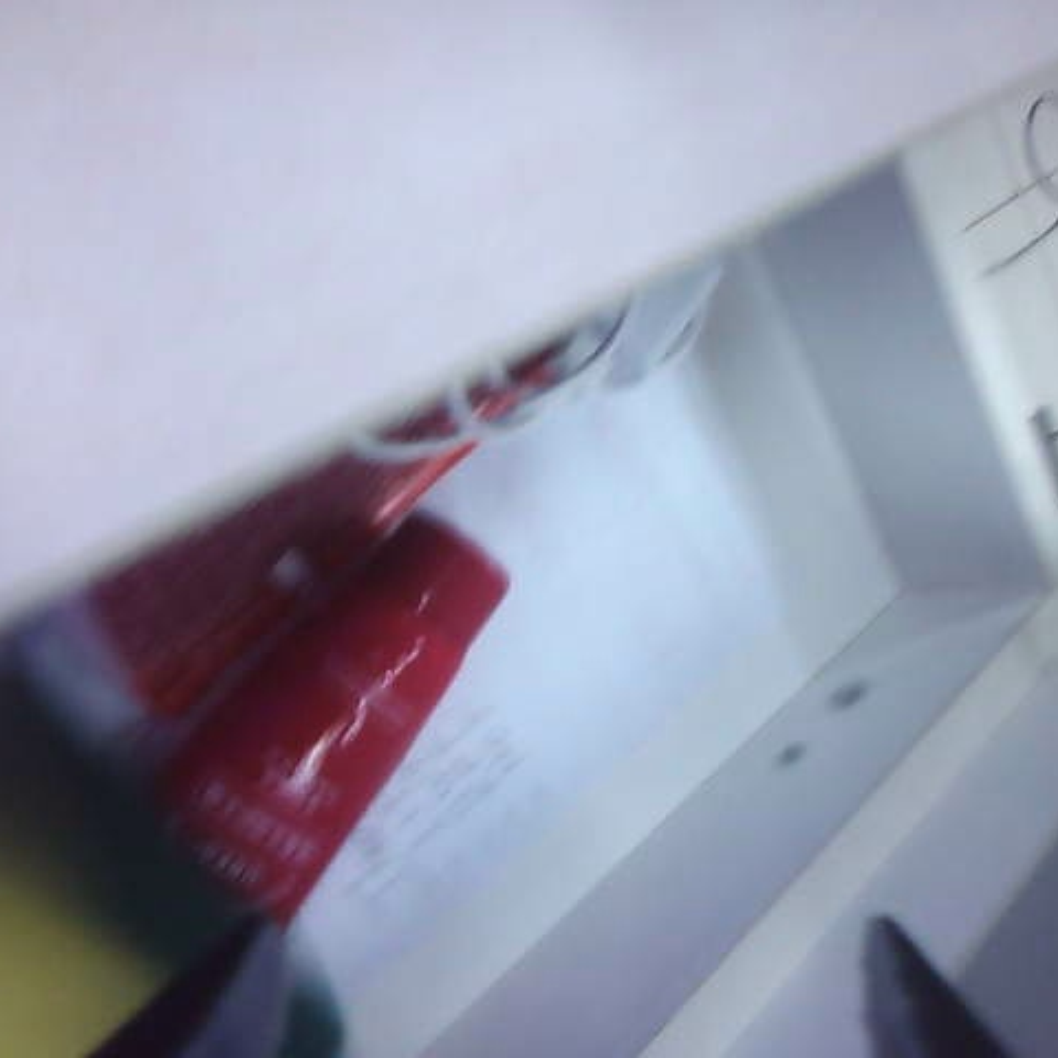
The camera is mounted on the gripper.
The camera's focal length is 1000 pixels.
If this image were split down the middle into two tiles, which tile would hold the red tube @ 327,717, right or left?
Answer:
left
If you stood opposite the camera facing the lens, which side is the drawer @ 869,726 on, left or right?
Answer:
left
